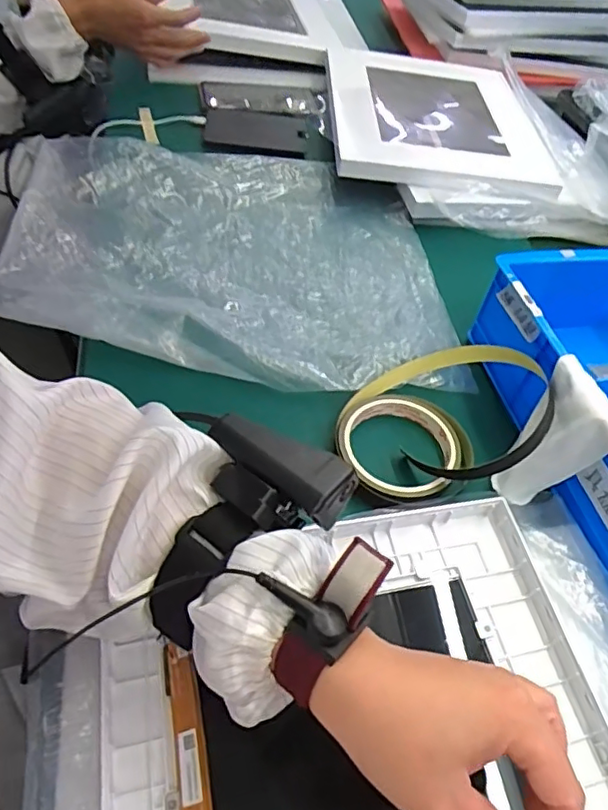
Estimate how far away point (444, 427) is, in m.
0.400
